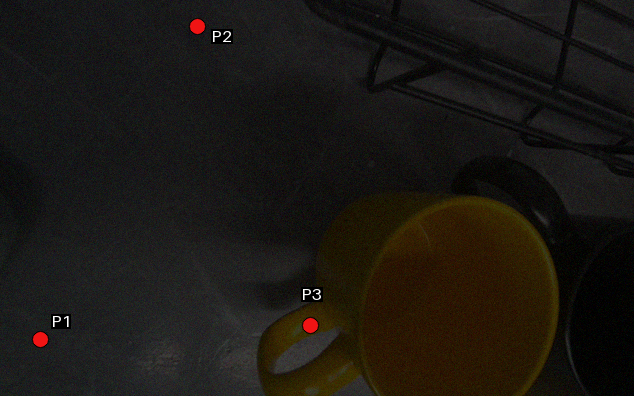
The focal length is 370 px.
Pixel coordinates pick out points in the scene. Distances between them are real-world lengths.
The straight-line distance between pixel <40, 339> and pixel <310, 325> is 13 cm.
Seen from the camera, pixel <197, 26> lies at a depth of 20 cm.
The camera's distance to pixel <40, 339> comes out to 19 cm.
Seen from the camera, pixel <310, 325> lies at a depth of 17 cm.
